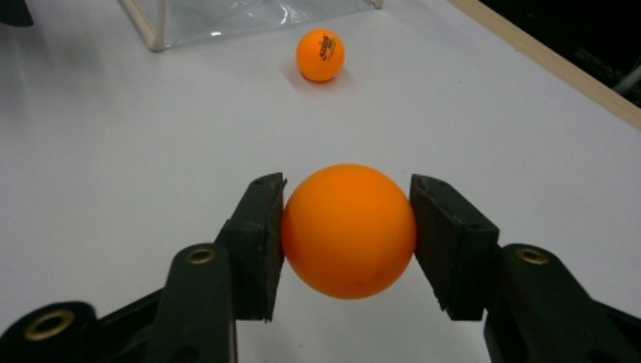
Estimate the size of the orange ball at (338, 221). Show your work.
True span ≈ 3.6 cm
Endpoints: (301, 184), (396, 279)
Span in pixels = sqrt((396 - 301)^2 + (279 - 184)^2) = 134 px
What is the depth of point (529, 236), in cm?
21.8
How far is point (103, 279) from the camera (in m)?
0.165
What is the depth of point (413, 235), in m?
0.088
